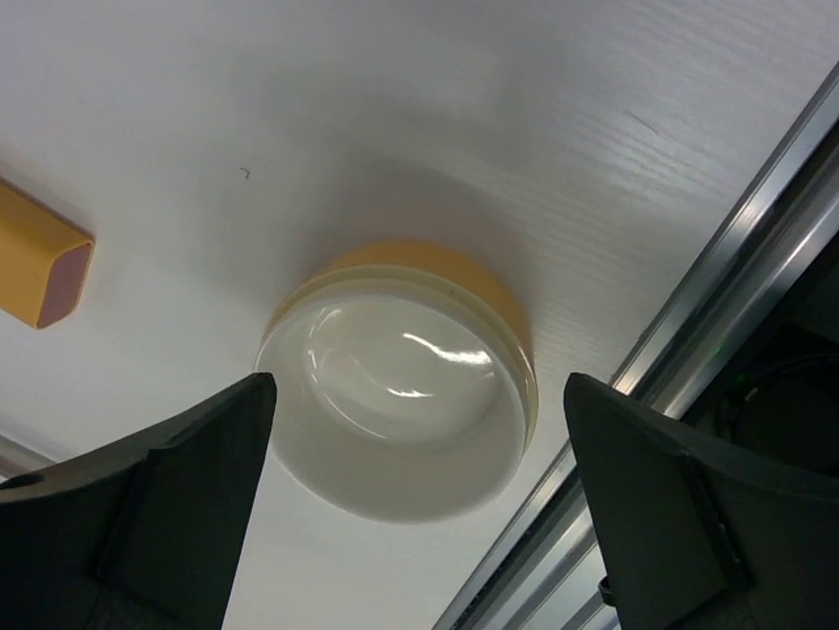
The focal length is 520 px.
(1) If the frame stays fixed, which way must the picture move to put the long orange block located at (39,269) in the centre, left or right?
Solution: Right.
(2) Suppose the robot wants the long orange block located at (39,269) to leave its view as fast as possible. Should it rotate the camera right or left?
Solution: Right.
